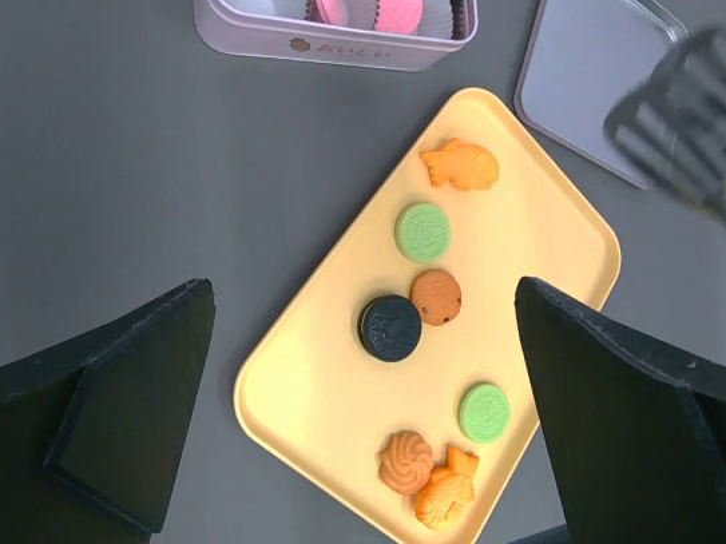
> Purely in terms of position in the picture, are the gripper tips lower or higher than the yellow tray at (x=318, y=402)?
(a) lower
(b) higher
b
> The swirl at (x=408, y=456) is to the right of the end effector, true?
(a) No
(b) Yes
b
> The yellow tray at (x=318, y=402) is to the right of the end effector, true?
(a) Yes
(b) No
b
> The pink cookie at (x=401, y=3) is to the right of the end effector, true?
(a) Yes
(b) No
a
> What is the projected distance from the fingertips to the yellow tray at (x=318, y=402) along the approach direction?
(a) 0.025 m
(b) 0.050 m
b
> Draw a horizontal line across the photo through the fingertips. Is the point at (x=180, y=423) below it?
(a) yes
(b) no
a
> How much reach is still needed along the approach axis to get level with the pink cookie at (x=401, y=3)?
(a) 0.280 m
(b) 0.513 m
a
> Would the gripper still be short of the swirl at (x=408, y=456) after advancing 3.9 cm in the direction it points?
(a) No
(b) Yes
a
